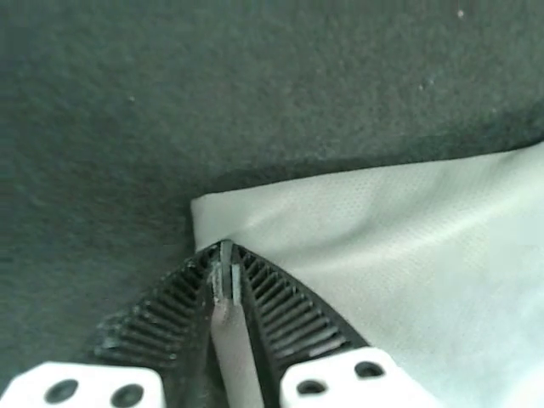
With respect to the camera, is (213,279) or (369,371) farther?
(213,279)

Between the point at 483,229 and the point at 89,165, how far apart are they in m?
0.15

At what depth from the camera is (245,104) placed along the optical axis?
0.14 metres

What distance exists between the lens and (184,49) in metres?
0.14

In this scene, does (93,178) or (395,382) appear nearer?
(395,382)

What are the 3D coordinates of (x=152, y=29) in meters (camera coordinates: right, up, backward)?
(-0.038, 0.059, -0.136)

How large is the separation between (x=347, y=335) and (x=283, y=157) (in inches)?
3.02

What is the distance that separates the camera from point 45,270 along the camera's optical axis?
0.15 m

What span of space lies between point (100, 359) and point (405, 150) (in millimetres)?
125

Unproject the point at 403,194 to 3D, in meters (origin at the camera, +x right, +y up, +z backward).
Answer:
(0.054, 0.001, -0.149)

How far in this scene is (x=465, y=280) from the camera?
0.15 meters

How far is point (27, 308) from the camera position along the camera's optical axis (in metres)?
0.16

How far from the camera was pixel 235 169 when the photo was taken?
149 millimetres

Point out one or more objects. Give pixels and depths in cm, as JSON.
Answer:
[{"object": "grey shirt", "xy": [382, 255], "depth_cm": 14.9}]

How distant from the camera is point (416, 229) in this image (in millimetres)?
147

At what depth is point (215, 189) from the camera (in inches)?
5.92

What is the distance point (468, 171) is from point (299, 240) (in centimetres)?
7.1

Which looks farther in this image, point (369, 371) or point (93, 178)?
point (93, 178)
